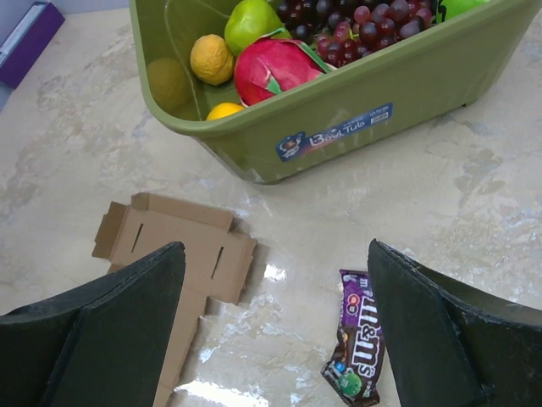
**Question:** my fingertips and the thin cardboard seen at (136, 229), less than 20 centimetres apart? Yes or no?
**Answer:** No

**Question:** gripper to the small purple packet seen at (352, 370): go left or go right?
**Answer:** Right

